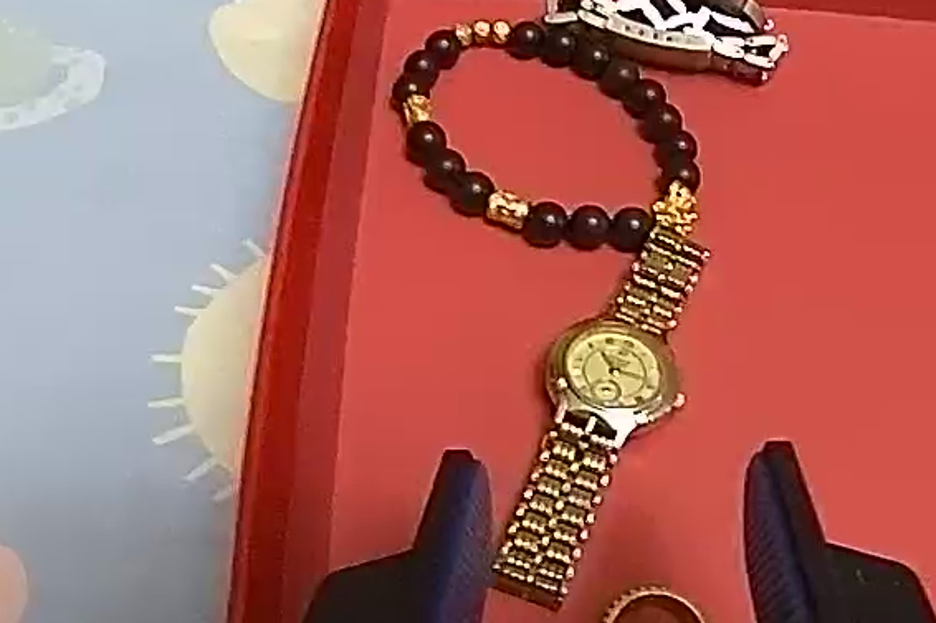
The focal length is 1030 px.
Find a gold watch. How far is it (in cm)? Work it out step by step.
Location: (611, 375)
Edge pixels: (545, 359), (653, 424)
Size in pixels = √((653 − 545)² + (424 − 359)²) = 126 px
Real size ≈ 2.1 cm
Depth = focal length × real size ÷ size in pixels = 1030 × 2.1 ÷ 126 = 17.2 cm
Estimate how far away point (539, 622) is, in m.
0.147
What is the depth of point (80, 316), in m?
0.170
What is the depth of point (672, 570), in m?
0.155
